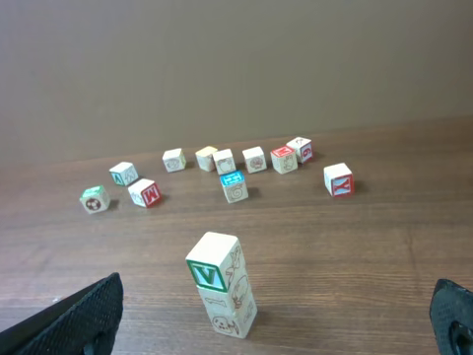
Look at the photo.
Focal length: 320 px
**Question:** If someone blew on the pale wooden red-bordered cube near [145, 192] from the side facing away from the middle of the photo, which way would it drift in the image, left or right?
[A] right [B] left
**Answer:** [A] right

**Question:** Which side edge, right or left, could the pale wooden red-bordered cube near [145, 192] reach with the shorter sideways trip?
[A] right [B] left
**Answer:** [B] left

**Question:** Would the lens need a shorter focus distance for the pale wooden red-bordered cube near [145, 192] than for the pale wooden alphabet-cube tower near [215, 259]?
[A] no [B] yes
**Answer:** [A] no

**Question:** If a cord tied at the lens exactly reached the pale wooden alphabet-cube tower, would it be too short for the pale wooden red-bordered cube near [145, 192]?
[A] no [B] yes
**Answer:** [B] yes

